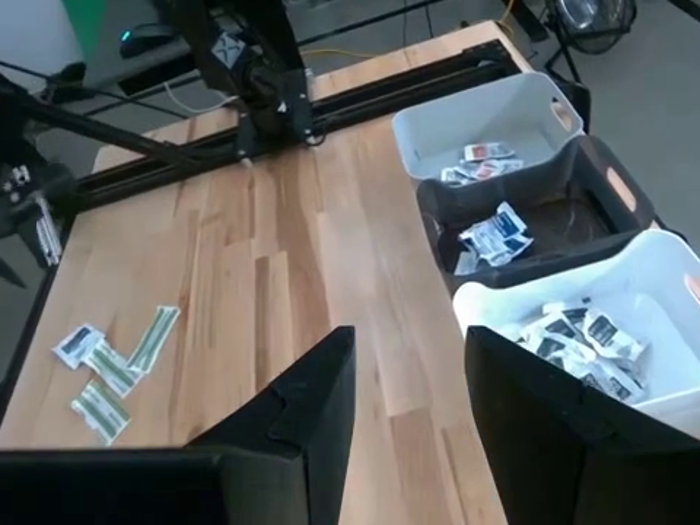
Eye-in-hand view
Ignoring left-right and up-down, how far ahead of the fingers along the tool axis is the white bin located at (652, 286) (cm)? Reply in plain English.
The remaining forward travel before the fingers are even with the white bin located at (652, 286) is 29.7cm.
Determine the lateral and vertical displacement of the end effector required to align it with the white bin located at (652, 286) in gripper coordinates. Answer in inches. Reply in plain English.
To center the white bin located at (652, 286) on the tool axis, the gripper moves 9.7in right and 4.5in down.
